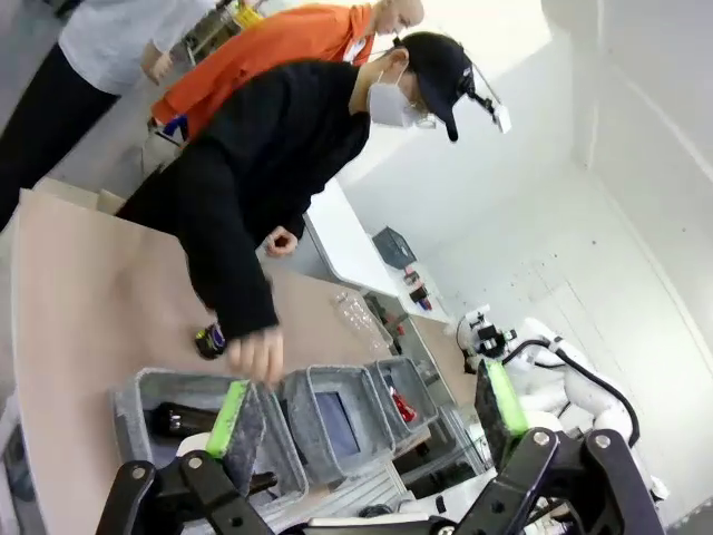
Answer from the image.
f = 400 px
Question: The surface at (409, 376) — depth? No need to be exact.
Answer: I'd say 50 inches.

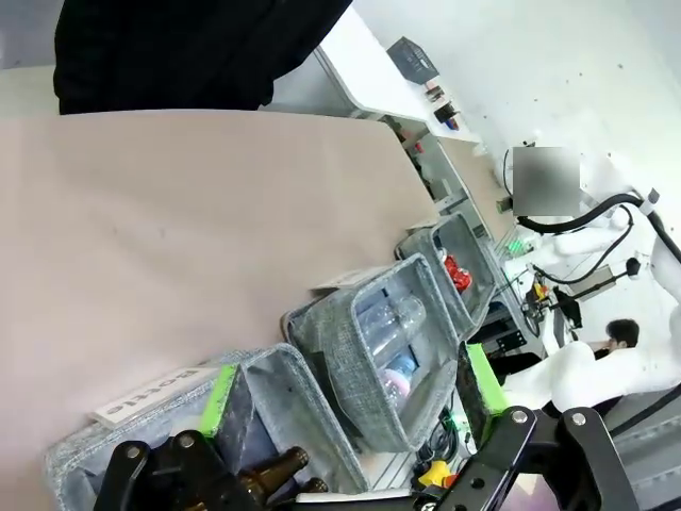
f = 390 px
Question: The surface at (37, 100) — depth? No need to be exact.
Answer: I'd say 42 inches.

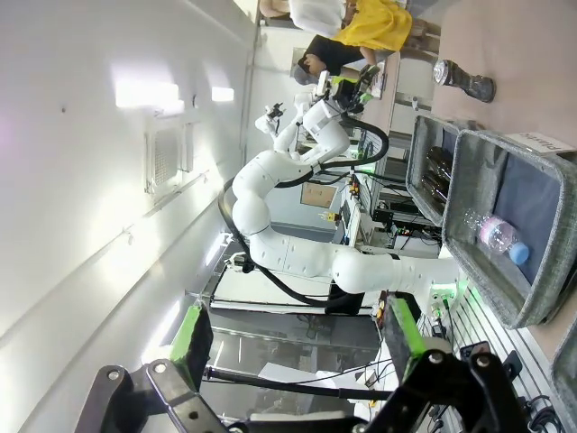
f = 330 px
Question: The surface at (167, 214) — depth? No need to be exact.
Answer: I'd say 124 inches.

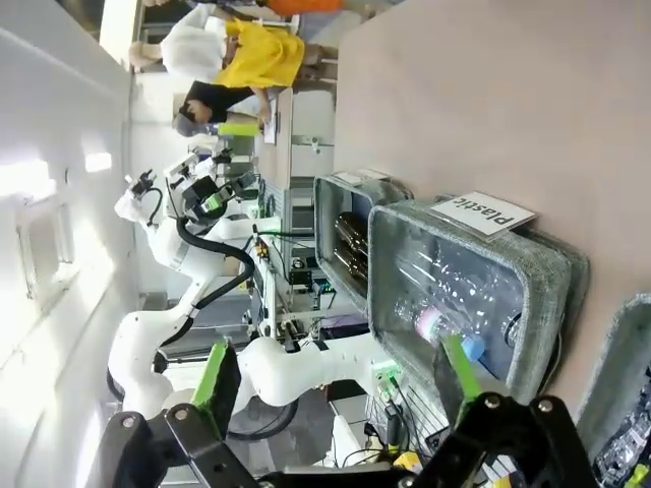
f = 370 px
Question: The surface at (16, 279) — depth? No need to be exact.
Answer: I'd say 74 inches.

